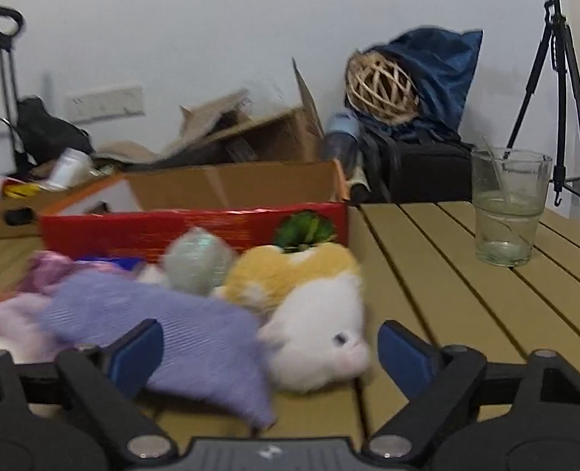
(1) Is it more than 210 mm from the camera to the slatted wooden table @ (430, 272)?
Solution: Yes
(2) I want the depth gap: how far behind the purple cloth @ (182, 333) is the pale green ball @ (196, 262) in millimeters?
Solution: 100
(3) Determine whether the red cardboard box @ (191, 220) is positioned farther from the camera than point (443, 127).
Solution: No
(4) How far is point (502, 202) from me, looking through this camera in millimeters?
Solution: 351
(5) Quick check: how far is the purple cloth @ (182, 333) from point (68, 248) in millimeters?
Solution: 251
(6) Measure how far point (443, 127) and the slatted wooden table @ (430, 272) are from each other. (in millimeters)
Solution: 648
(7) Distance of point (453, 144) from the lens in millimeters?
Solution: 850
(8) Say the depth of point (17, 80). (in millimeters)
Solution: 1044
